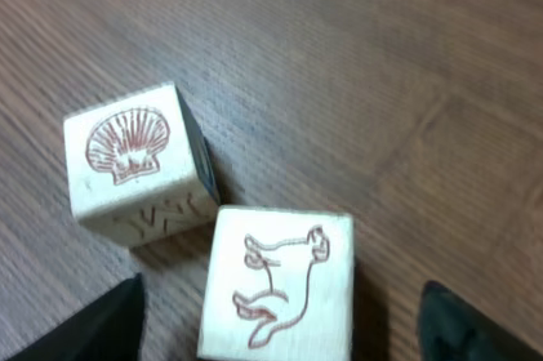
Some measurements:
Q: Listing the shell drawing and the horse cube @ x=276, y=322 by position from left to right, someone accidentally reversed the order. Which ended up last, the shell drawing or the horse cube @ x=276, y=322?
A: the shell drawing
Q: If the arms must not cross, with one working from the image's left and the other from its right, which object goes to the left arm, the shell drawing or the horse cube @ x=276, y=322?
A: the shell drawing
